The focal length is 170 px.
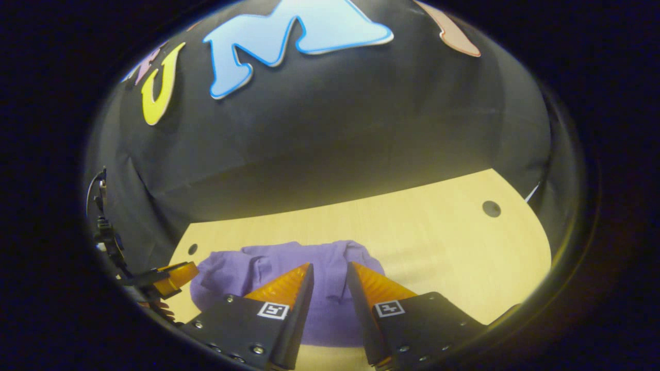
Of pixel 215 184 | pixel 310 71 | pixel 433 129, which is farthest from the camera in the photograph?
pixel 215 184

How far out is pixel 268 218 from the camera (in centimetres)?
42.2

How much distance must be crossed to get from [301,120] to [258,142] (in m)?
0.099

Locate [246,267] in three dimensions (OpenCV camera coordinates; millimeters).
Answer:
(-176, 183, 277)

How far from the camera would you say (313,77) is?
0.206 metres

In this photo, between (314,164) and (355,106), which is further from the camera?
(314,164)

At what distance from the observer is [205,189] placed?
380 mm

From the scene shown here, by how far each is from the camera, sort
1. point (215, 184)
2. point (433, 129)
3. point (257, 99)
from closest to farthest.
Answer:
point (257, 99) < point (433, 129) < point (215, 184)

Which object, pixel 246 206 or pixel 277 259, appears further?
pixel 246 206

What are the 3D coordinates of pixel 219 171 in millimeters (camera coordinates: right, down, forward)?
(-271, -51, 336)

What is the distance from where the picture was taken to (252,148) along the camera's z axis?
29.7 cm

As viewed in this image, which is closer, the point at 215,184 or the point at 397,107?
the point at 397,107

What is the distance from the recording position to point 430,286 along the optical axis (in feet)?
0.586

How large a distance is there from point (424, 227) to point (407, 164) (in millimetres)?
155

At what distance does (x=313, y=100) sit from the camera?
0.235 m

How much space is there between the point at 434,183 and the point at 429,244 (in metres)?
0.198

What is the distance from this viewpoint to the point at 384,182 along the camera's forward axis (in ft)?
1.185

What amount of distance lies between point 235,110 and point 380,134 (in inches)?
10.98

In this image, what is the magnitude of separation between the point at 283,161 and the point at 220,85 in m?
0.229

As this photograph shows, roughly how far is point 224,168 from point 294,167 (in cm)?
17.6

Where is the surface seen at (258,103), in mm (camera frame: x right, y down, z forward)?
(-127, -171, 235)

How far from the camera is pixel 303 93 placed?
225 mm

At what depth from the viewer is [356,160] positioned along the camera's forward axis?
319mm
